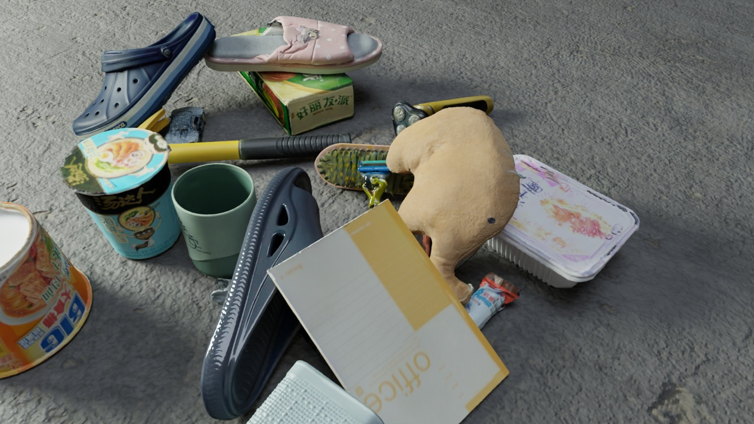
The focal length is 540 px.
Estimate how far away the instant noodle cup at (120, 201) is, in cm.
60.5
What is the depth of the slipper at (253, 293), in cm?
52.8
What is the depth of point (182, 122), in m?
0.771
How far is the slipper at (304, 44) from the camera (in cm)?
81.4
